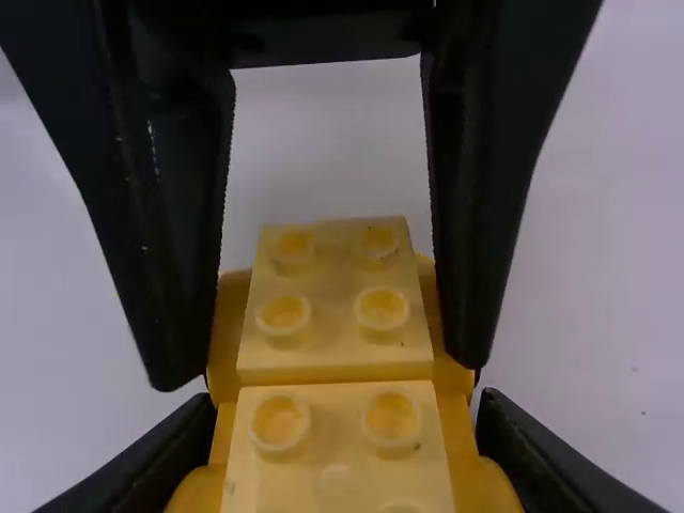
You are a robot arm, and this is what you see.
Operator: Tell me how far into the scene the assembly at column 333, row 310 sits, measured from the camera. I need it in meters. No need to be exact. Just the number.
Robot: 0.07
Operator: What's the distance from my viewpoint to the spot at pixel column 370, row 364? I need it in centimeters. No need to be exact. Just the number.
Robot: 6
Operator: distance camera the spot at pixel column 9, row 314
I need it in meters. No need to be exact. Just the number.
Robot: 0.13
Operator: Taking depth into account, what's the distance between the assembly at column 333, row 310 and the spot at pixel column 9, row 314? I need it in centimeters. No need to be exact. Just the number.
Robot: 12
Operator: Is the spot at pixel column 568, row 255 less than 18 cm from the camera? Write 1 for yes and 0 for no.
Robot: 1
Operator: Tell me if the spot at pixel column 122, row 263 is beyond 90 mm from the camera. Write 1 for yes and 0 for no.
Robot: 0
